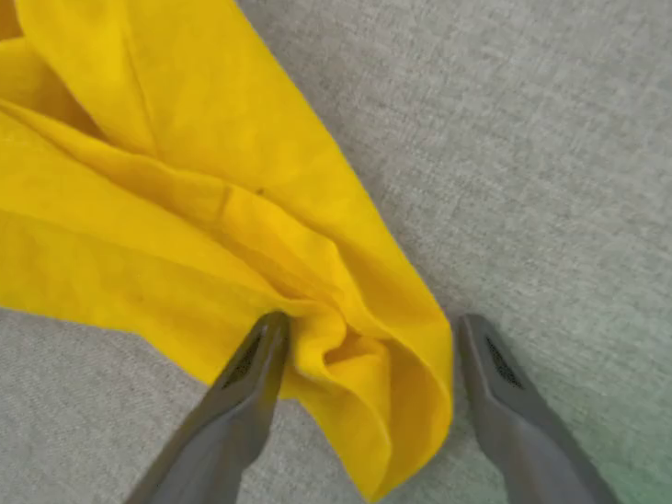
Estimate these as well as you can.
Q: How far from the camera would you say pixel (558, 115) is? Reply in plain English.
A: The depth is 10.6 cm.
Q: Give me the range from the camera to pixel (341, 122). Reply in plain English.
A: 12.5 cm, roughly.
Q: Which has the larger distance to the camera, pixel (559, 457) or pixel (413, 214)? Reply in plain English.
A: Farther: pixel (413, 214)
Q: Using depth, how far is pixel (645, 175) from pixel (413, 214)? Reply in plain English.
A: approx 5.4 cm
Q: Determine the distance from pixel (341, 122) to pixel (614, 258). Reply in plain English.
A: Around 7.6 cm, point to point.
